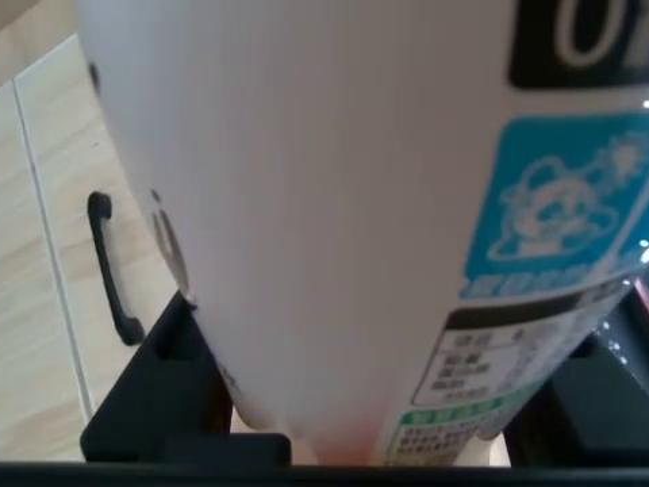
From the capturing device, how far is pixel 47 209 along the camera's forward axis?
0.40 meters

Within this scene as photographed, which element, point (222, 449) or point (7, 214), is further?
point (7, 214)

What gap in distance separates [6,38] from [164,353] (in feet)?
5.05

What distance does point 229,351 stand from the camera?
68 millimetres

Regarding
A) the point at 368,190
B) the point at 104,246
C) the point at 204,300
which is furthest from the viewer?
the point at 104,246

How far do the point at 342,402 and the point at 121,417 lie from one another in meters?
0.04

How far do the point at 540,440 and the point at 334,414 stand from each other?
39mm

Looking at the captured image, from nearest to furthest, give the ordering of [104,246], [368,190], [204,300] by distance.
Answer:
[368,190] → [204,300] → [104,246]

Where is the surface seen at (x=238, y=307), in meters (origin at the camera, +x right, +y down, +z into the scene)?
(-0.011, 0.008, 0.057)

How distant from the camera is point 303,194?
0.138 ft

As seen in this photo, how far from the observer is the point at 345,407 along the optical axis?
0.07 m

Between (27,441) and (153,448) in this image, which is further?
(27,441)

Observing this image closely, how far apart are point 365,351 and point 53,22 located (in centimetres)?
144.7

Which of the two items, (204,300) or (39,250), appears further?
(39,250)

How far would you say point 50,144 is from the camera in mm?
404

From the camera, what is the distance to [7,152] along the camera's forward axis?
0.43 m

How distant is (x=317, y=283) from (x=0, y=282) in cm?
47.3

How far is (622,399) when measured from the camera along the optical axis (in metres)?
0.07

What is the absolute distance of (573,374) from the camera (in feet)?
0.26

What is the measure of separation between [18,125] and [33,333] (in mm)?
200

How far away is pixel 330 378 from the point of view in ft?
0.20

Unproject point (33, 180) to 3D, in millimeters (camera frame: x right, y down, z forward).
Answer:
(-270, -58, 409)

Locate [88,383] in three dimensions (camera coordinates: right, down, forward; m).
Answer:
(-0.193, 0.115, 0.362)
